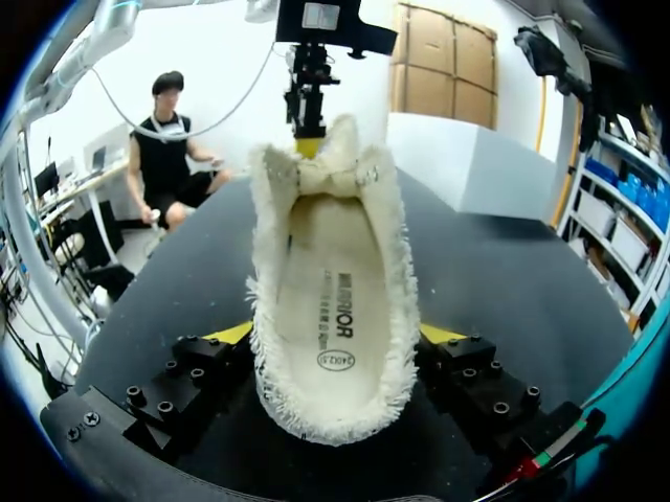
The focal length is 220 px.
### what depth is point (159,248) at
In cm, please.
That's 19.5 centimeters.

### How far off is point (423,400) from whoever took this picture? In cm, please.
Roughly 9.3 centimeters from the viewpoint.

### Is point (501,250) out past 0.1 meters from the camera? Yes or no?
yes

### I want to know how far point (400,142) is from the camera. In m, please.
Looks like 0.488 meters.

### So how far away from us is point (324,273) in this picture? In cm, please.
14.5 centimeters.

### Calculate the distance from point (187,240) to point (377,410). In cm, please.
About 24.4 centimeters.

